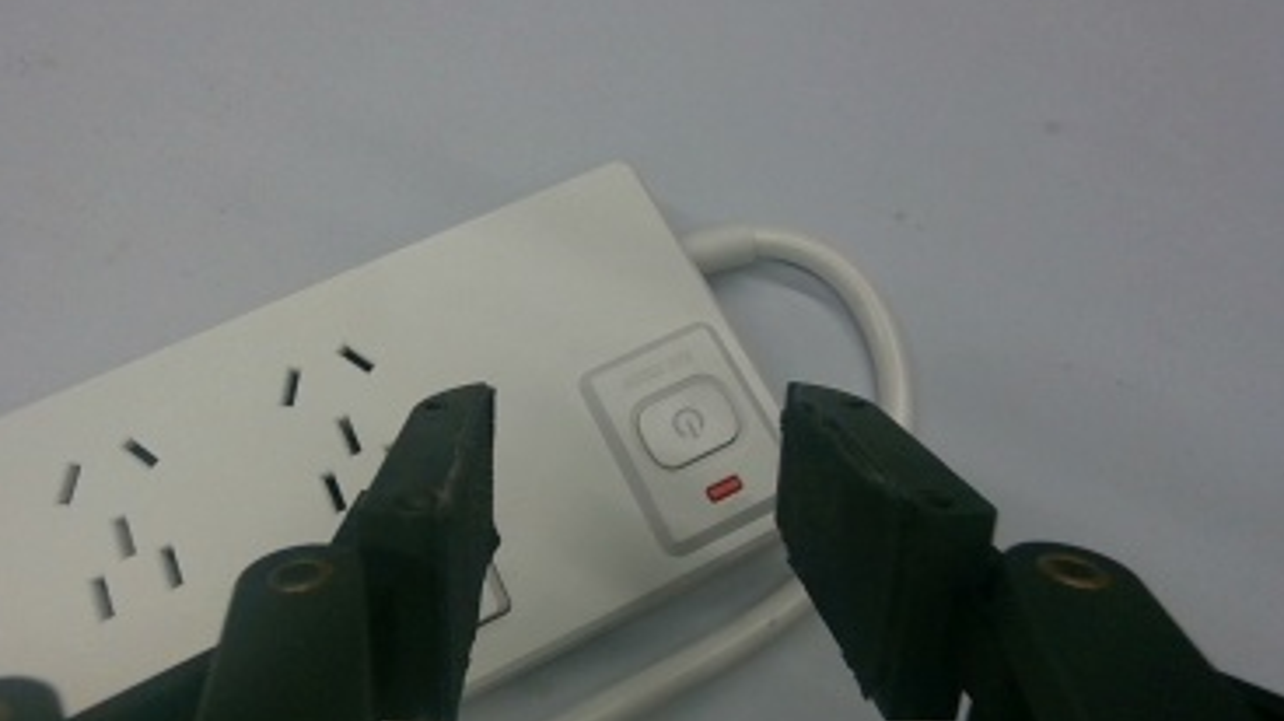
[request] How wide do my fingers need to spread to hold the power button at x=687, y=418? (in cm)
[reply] It measures about 1.8 cm.
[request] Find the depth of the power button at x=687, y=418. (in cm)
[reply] 14.2 cm, roughly.
